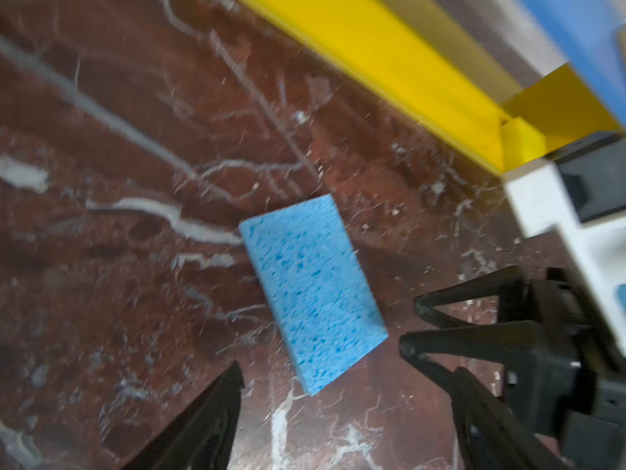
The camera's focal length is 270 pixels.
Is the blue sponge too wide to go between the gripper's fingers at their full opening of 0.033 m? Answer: yes
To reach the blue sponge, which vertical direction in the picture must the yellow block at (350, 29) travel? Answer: down
